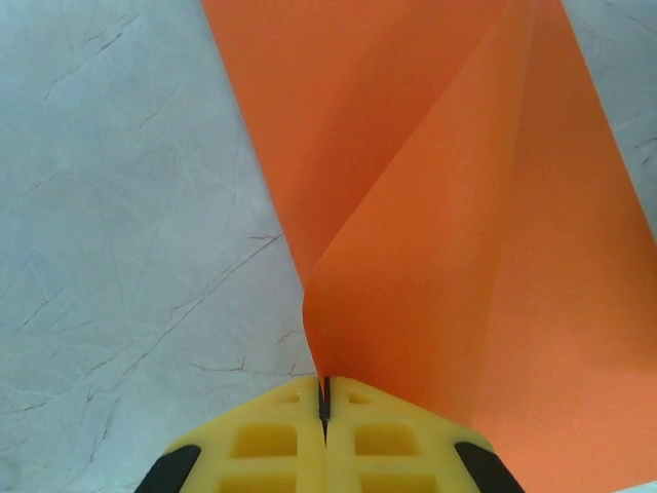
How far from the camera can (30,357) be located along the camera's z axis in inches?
4.95

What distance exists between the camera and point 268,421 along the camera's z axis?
0.070 m

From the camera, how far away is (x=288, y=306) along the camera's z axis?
4.64 inches

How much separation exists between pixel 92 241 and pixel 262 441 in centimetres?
8.8

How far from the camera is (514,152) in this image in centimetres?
11.1

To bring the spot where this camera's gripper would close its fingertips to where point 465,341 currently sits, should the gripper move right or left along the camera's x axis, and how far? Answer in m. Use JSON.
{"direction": "right", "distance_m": 0.039}

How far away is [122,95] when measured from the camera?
12.3 centimetres

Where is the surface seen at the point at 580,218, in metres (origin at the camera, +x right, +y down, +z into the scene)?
(0.071, -0.008, 0.110)

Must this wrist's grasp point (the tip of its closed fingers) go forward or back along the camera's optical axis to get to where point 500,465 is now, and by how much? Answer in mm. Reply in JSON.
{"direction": "back", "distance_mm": 35}

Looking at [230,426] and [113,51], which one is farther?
[113,51]

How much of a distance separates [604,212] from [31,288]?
0.562ft

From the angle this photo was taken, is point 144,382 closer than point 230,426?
No

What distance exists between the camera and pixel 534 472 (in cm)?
11.1

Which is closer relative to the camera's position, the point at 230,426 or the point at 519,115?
the point at 230,426

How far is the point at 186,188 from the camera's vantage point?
4.77 inches

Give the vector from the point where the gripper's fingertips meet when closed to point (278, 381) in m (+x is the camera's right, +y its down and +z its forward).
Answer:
(-0.014, 0.004, 0.025)

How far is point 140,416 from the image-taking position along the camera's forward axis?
122mm

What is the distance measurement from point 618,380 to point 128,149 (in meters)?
0.156

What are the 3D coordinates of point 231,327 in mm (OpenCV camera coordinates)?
(-27, 23, 119)

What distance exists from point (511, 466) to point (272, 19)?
145mm

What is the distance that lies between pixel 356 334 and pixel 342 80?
0.073 metres

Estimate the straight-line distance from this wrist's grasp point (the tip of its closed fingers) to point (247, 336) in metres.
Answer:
0.036

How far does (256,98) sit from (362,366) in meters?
0.083

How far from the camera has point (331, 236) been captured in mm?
116

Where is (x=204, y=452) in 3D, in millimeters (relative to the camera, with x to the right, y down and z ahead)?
(-18, 31, 61)
